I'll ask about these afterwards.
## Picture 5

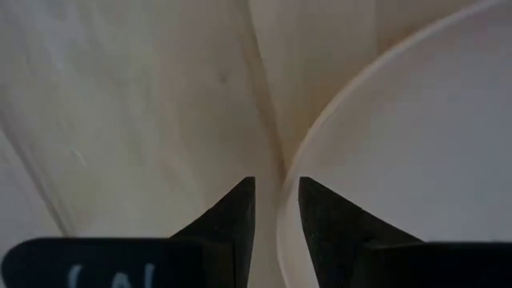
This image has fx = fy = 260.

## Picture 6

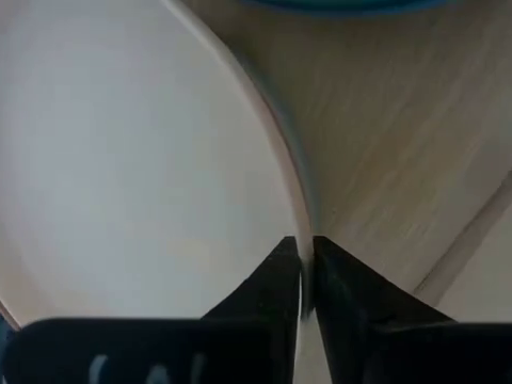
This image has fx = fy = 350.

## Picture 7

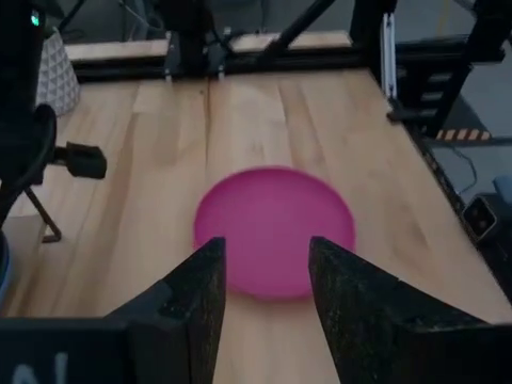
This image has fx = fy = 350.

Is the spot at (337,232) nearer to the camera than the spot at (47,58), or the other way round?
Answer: The spot at (337,232).
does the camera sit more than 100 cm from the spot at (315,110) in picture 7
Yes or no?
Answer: No.
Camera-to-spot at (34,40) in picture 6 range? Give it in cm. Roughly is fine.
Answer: 14 cm.
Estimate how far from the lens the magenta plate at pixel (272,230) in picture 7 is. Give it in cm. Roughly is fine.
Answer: 45 cm.
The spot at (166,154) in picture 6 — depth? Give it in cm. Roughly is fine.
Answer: 14 cm.
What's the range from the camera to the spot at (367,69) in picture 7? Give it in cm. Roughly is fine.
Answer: 76 cm.
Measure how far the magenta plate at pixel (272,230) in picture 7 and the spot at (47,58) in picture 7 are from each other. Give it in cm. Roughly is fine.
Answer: 49 cm.
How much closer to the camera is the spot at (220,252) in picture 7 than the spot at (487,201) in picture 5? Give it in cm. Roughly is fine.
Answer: 4 cm.
